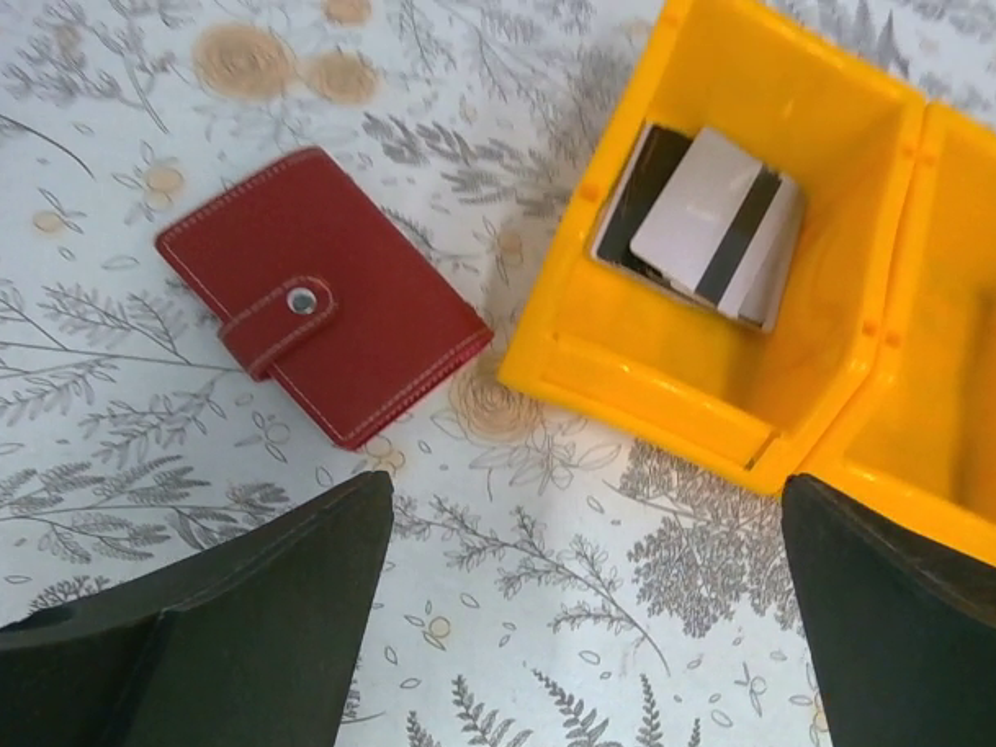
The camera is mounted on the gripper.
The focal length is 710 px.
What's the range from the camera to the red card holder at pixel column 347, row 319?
roughly 10.3 in

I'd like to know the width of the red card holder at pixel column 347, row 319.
roughly 4.1 in

